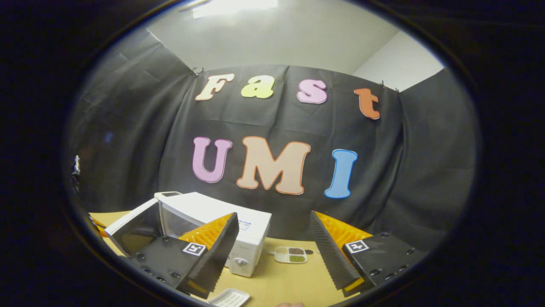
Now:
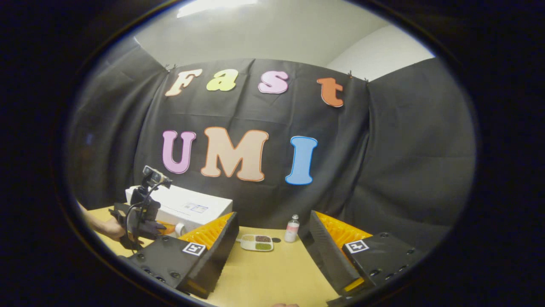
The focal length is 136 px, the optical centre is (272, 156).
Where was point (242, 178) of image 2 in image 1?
[281, 191]
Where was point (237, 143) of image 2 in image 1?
[278, 155]
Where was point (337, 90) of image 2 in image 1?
[373, 101]
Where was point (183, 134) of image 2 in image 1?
[217, 142]
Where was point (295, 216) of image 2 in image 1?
hidden
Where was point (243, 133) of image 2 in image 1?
[284, 144]
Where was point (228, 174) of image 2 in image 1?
[266, 186]
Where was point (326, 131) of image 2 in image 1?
[365, 144]
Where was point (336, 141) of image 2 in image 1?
[373, 154]
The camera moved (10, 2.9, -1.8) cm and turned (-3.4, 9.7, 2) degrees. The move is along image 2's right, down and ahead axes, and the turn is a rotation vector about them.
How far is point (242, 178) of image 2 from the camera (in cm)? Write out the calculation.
Same point in image 1: (281, 191)
Lens distortion: too large to triangulate
Depth by eye ≈ 73.2 cm
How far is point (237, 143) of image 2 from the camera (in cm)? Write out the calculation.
Same point in image 1: (278, 155)
Lens distortion: small
Without the rotation = (278, 155) rotated by (3.4, -9.7, -2) degrees = (255, 147)
Shift in x = 255 − 237 = 18 px
Pixels from centre = 255 − 272 = -17 px
Depth = (focal length × move right − pixels from centre × move ahead) / shift = (136 × 10 − (-17) × (-1.8)) / 18 = (1360 − 30.6) / 18 = 1329.4 / 18 = 73.9 cm
